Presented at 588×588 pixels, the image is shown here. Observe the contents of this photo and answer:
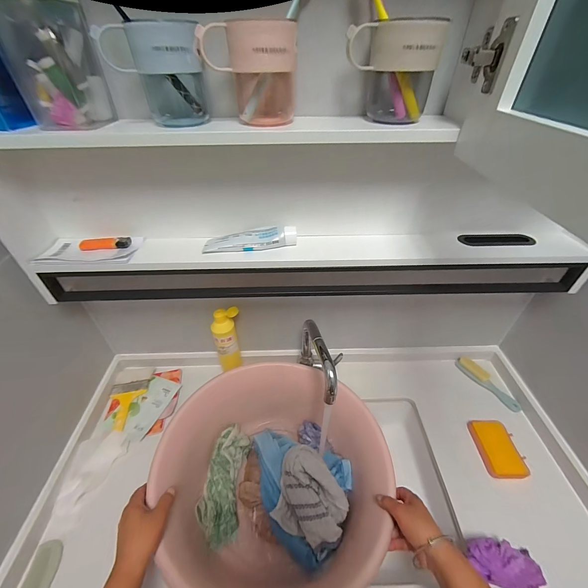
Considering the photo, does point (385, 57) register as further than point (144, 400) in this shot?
No

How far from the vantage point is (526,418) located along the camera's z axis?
0.68 metres

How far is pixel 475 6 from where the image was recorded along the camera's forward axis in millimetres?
367

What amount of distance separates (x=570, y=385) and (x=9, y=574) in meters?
1.06

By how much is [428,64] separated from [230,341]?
1.940 feet

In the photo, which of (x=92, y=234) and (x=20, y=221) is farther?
(x=92, y=234)

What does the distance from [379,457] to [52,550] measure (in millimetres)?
617

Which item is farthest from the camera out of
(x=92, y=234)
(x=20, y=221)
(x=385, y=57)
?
(x=92, y=234)

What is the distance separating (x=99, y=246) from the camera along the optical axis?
1.690 ft

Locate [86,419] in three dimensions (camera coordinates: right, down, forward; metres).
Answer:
(-0.475, 0.287, 0.660)

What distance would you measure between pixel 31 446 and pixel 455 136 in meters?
1.08

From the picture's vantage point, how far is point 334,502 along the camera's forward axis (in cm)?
54.5

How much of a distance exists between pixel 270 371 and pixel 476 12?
709 millimetres

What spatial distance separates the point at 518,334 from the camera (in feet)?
2.33

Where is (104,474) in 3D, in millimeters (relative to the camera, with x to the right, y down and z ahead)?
(-394, 375, 598)

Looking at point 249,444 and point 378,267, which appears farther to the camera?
point 249,444

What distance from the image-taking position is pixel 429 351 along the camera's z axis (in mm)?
832

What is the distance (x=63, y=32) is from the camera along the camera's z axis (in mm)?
337

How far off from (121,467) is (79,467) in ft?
0.27

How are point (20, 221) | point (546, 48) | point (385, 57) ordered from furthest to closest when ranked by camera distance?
point (20, 221) → point (385, 57) → point (546, 48)

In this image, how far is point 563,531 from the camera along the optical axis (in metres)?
0.57

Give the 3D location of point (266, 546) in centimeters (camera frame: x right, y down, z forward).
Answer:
(-5.2, 48.8, 55.5)

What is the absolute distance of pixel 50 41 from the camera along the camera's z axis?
0.32 m
